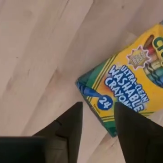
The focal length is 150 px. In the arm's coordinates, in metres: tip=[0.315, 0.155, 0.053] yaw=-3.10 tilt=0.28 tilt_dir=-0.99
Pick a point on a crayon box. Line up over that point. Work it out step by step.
Crayon box: pixel (141, 74)
Spot straight below the gripper: (103, 96)
Error right in the picture ≈ 0.037 m
Error up in the picture ≈ 0.022 m
Picture right, in the arm's axes = (cos(yaw), sin(yaw)) = (cos(-3.10), sin(-3.10)) = (-0.999, -0.042)
Picture up, in the arm's axes = (-sin(yaw), cos(yaw)) = (0.042, -0.999)
Move = error right × picture right + error up × picture up = 0.037 × (-0.999, -0.042) + 0.022 × (0.042, -0.999) = (-0.036, -0.024) m
Target = tip + move = (0.315, 0.155) + (-0.036, -0.024) = (0.279, 0.131) m
Distance to move = √((-0.036)² + (-0.024)²) = 0.043 m
Already lined up (within 0.02 m)? 0.043 ≥ 0.02, so no
